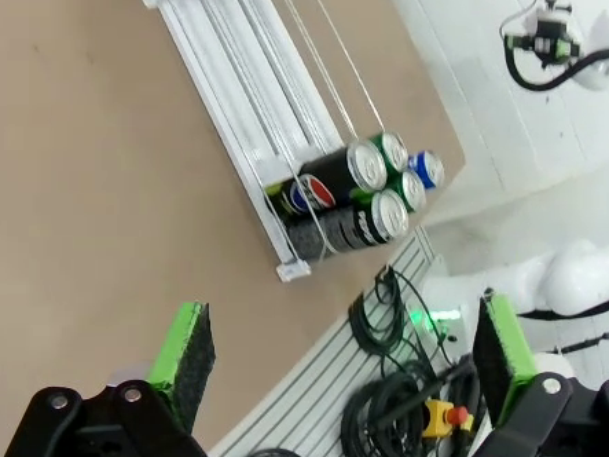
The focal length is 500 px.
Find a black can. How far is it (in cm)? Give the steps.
Location: (375, 223)
Opposite edges: (342, 207), (356, 248)
Size in pixels = sqrt((356 - 342)^2 + (248 - 207)^2) = 43 px
Physical size: about 4.6 cm
Distance from the camera = focal length * physical size / size in pixels = 500 * 4.6 / 43 = 53.5 cm
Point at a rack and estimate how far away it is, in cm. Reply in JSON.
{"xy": [272, 117], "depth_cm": 63.4}
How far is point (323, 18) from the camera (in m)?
0.82
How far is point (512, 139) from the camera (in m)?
1.87
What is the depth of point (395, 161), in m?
0.55
